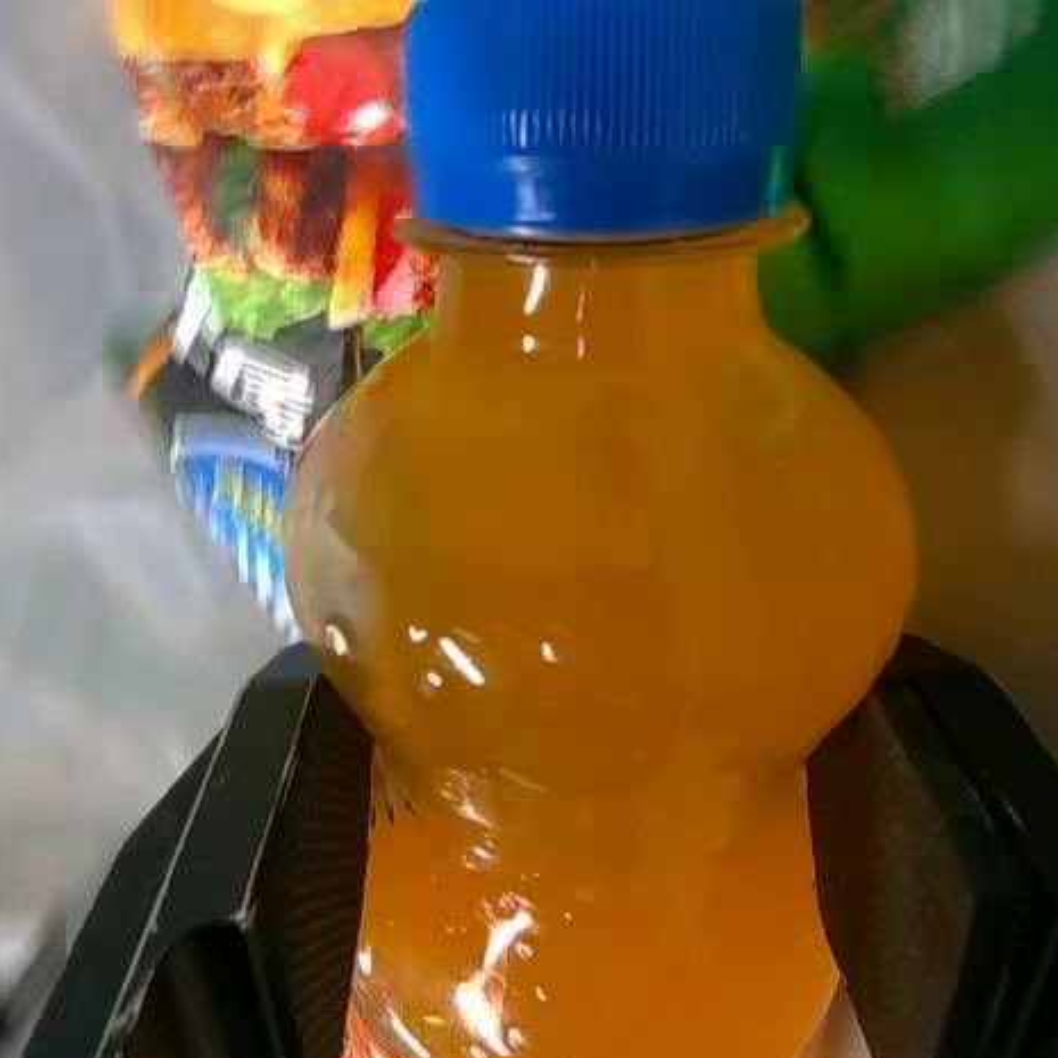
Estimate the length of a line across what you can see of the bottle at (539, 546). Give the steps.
Real size ~ 5.2 cm
Edge pixels: (287, 546), (911, 546)
Size in the image = 911 - 287 = 624 px
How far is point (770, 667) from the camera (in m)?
0.067
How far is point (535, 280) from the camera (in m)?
0.066
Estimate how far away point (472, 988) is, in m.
0.086
